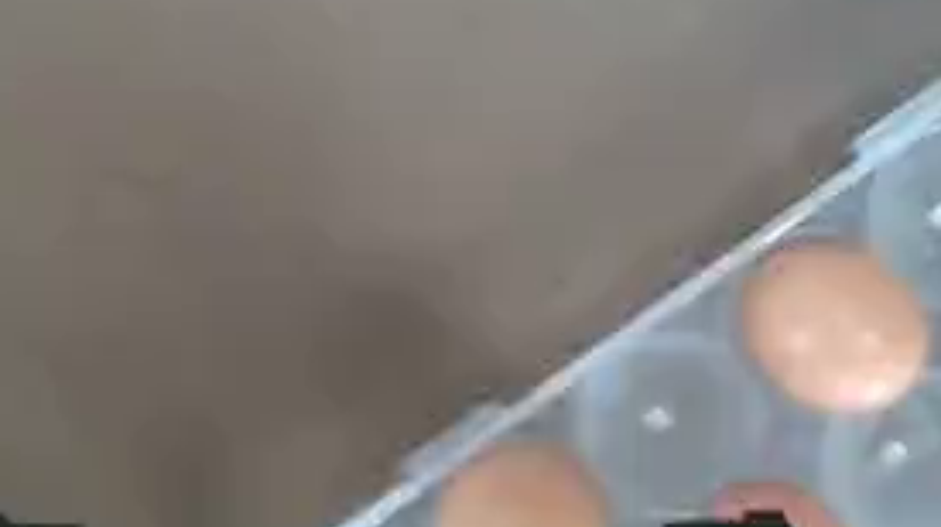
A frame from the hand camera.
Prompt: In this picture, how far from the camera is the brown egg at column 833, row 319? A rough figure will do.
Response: The photo places the brown egg at column 833, row 319 at a depth of 33 centimetres.

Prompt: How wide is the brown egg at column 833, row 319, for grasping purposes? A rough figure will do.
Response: In reality, the brown egg at column 833, row 319 is 4 centimetres wide.

